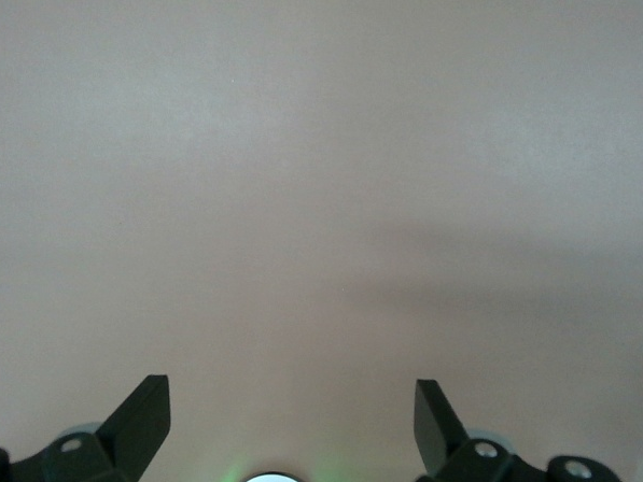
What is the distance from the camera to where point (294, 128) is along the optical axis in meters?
0.607

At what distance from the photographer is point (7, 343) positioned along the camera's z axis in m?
0.663

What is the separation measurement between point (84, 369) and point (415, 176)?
610 mm

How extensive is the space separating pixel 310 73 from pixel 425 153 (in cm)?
20.2

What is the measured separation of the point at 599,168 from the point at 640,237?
0.423 ft

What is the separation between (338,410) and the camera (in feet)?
2.255

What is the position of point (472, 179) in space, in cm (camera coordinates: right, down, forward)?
(22.4, -9.2, 62.1)

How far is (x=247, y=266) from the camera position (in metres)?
0.643

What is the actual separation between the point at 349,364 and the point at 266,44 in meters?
0.499

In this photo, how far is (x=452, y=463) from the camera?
0.102 meters

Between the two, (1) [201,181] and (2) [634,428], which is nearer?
(1) [201,181]

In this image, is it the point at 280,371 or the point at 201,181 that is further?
the point at 280,371

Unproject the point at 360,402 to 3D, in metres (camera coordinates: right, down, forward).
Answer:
(0.064, 0.268, 0.685)

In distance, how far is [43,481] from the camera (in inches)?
3.80

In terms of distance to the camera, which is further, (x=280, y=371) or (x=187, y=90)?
(x=280, y=371)

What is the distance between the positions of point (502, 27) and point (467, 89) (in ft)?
0.309

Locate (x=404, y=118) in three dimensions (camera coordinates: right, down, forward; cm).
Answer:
(12.0, -17.7, 60.6)

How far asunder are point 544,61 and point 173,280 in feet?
2.078

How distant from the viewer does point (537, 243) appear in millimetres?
639

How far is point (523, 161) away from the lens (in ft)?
2.026

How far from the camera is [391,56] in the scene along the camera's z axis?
1.937ft
